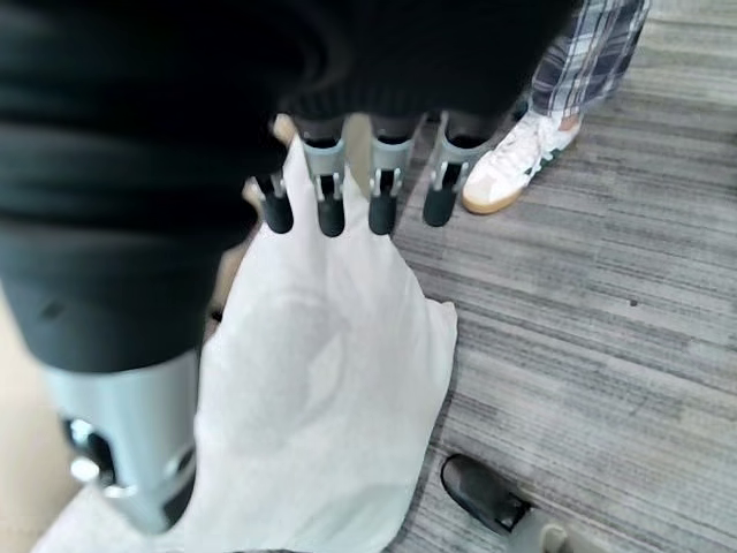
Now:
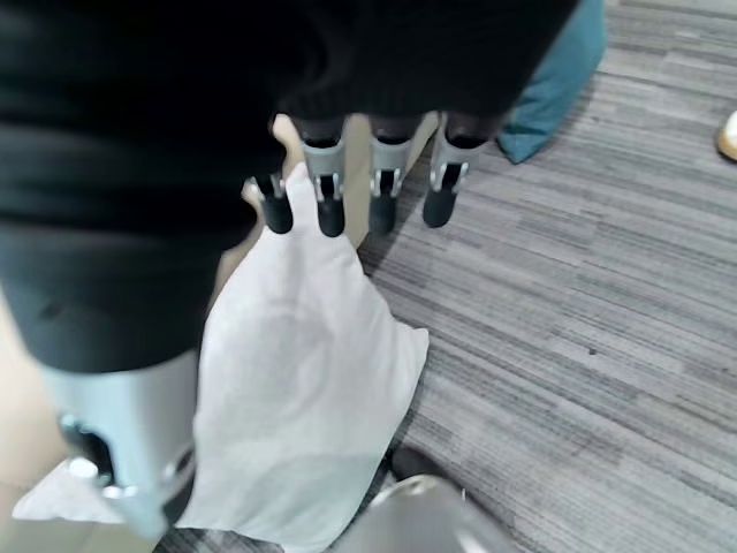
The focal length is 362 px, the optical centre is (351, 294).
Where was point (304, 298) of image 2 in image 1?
[333, 272]
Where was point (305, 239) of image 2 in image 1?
hidden
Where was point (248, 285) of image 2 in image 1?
[268, 261]
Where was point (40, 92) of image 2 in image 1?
on the gripper
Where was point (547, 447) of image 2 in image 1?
[602, 410]
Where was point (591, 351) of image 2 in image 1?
[632, 303]
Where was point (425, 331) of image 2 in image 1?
[451, 304]
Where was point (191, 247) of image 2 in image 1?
on the gripper
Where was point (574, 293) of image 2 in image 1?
[604, 244]
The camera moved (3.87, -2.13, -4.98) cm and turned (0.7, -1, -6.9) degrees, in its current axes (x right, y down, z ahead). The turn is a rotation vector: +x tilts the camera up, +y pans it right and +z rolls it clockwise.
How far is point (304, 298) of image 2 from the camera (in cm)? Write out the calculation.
Match in image 1: (333, 272)
Lens distortion: small
With the camera's turn undone = (333, 272) rotated by (-0.7, 1, 6.9) degrees = (342, 275)
Disparity in x = 342 - 304 = 38 px
Pixels from centre = 342 - 351 = -9 px
Depth = (focal length × move right - pixels from centre × move ahead) / disparity = (362 × 3.87 - (-9) × (-4.98)) / 38 = (1400.94 - 44.82) / 38 = 1356.12 / 38 = 35.7 cm
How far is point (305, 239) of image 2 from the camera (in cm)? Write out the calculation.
Match in image 1: hidden, so can't triangulate
Depth ≈ 37.9 cm
